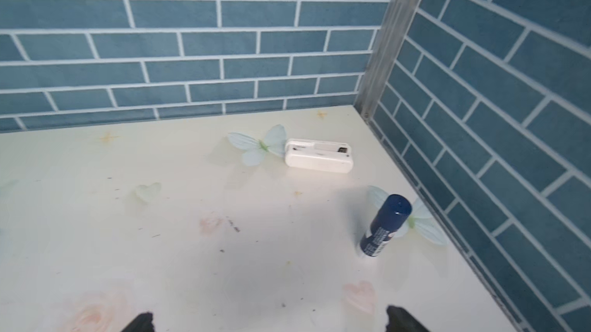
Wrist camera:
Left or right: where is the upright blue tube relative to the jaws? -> Right.
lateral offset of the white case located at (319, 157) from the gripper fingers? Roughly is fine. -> Right: 8 centimetres.
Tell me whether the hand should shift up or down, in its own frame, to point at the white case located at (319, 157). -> Down.
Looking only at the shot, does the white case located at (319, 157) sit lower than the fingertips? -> No.
